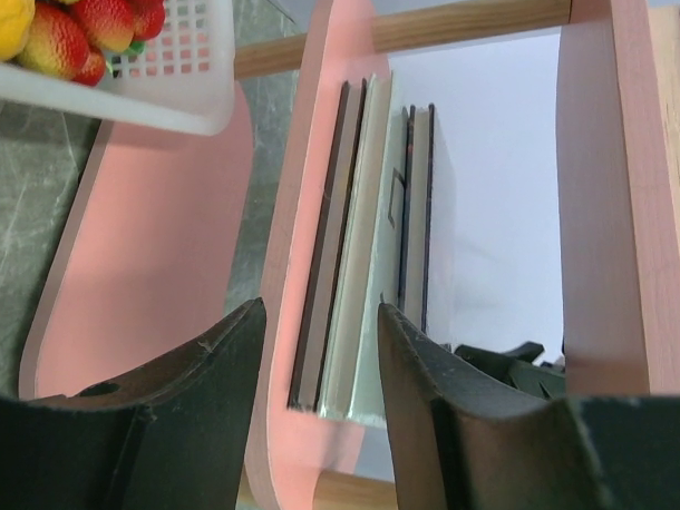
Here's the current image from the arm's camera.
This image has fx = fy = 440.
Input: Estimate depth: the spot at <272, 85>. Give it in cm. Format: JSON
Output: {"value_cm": 60.2}
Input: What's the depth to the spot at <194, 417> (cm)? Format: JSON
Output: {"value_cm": 7.7}
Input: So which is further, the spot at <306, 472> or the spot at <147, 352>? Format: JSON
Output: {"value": "spot at <147, 352>"}
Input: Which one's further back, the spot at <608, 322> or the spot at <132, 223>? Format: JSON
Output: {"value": "spot at <132, 223>"}
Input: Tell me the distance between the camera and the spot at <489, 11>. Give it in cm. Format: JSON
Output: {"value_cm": 33.6}
